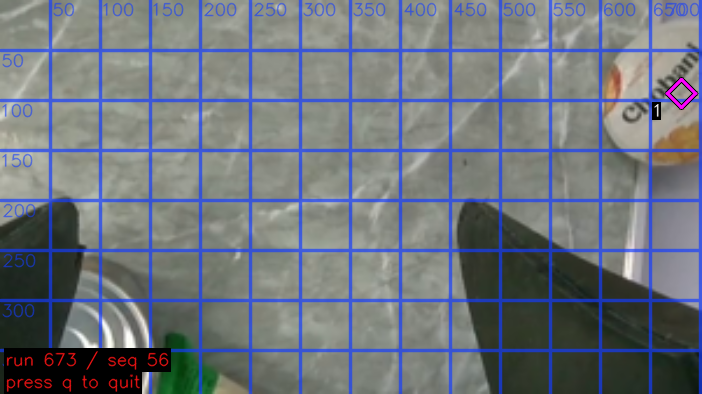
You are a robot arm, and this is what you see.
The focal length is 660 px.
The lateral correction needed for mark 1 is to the right.
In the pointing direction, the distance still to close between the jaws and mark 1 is 21 centimeters.
